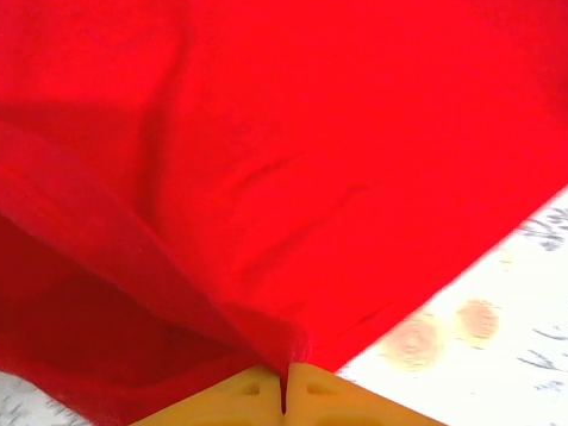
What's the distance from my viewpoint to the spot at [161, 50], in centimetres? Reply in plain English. The spot at [161, 50] is at a depth of 23.8 cm.
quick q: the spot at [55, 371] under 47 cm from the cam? Yes
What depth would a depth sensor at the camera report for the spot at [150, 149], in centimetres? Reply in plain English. The spot at [150, 149] has a depth from the camera of 22.6 cm.
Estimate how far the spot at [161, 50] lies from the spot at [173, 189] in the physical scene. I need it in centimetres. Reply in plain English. Straight-line distance, the spot at [173, 189] to the spot at [161, 50]: 7.5 cm.
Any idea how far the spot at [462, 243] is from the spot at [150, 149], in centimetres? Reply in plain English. Going straight from the spot at [462, 243] to the spot at [150, 149] covers 17.3 cm.
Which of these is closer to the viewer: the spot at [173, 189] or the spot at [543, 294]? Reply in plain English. Between the spot at [543, 294] and the spot at [173, 189], the nearer to the camera turns out to be the spot at [173, 189].
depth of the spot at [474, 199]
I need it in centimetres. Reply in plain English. The spot at [474, 199] lies at roughly 26.4 cm from the camera.
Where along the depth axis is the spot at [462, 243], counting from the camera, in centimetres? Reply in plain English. The distance between the lens and the spot at [462, 243] is 25.6 cm.
